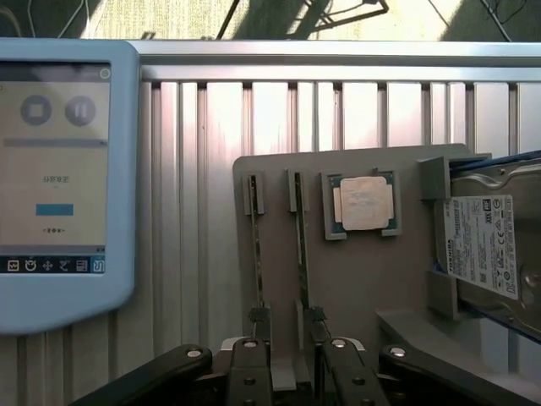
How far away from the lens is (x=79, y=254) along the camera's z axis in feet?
0.827

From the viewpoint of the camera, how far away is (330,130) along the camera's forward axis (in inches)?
11.52

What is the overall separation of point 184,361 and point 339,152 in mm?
230

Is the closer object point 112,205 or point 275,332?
point 112,205

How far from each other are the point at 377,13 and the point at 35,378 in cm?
129.2

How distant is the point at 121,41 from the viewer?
258 mm

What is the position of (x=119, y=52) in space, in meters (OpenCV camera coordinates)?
(-0.117, -0.120, 0.257)

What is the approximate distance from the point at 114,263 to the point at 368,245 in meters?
0.205

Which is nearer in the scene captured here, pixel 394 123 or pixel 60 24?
pixel 394 123

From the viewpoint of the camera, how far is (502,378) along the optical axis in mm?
162

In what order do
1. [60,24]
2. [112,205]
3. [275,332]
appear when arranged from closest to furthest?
[112,205], [275,332], [60,24]

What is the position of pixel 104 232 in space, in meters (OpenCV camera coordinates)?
(-0.126, 0.019, 0.253)

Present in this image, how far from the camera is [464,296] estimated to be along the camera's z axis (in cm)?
24.6

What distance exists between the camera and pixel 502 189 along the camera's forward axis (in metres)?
0.198

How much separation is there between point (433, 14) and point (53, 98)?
1280 millimetres

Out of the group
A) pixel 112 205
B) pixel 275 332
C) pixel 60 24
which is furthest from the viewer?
pixel 60 24

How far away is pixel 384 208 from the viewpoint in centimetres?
27.3

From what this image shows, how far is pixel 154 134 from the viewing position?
0.290 metres

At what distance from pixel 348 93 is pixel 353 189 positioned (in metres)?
0.088

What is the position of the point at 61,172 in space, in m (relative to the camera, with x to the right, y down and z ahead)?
(-0.161, -0.027, 0.255)

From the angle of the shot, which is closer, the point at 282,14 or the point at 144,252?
the point at 144,252

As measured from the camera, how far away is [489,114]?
295mm

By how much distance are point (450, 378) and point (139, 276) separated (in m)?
0.259
